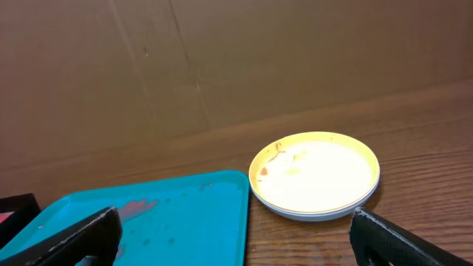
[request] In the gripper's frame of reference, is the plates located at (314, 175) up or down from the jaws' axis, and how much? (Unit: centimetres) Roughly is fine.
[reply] down: 14
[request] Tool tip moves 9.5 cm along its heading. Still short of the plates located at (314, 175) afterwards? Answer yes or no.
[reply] Yes
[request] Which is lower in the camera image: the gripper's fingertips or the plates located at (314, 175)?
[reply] The gripper's fingertips
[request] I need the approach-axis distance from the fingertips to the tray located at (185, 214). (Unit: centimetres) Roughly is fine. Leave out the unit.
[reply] 21
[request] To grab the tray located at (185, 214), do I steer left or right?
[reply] left
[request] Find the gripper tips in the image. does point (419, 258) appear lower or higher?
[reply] Lower
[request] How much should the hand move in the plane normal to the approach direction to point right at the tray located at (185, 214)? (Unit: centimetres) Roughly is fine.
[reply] left: 8; down: 20
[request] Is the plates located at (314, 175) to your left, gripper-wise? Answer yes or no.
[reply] No
